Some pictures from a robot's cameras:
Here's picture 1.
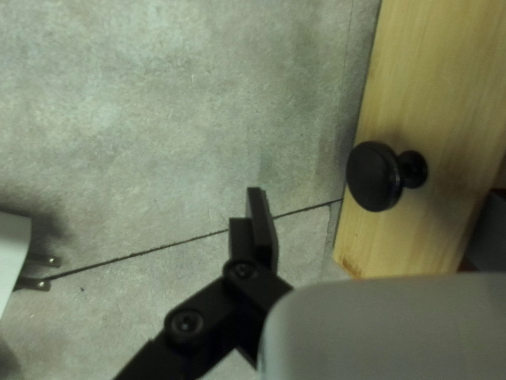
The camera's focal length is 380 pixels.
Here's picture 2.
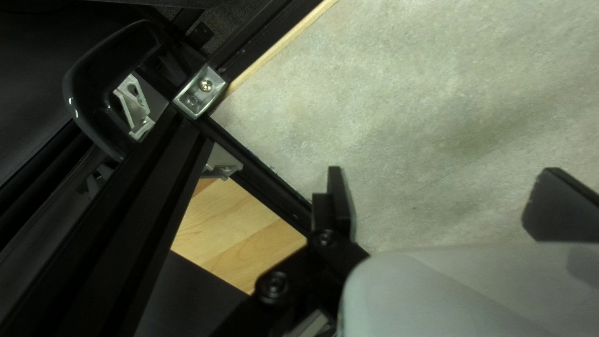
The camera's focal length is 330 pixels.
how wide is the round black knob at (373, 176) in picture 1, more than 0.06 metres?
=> No.
